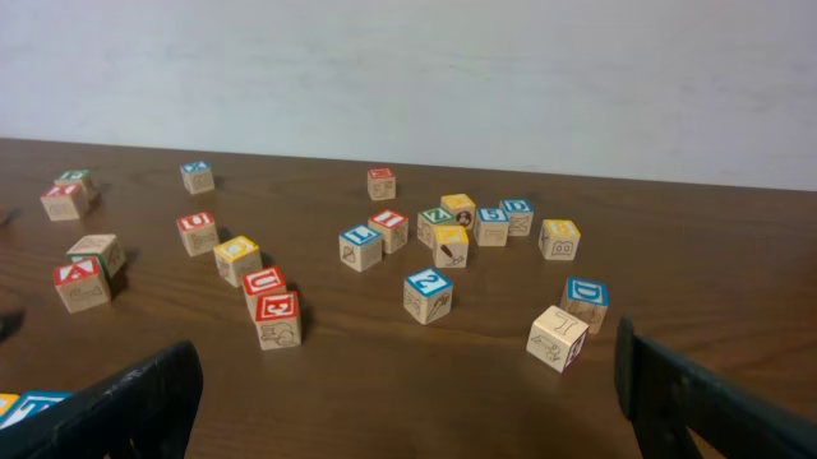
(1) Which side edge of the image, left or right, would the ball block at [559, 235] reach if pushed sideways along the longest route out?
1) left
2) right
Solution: 1) left
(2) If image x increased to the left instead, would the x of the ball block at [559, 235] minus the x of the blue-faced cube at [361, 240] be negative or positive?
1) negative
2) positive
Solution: 1) negative
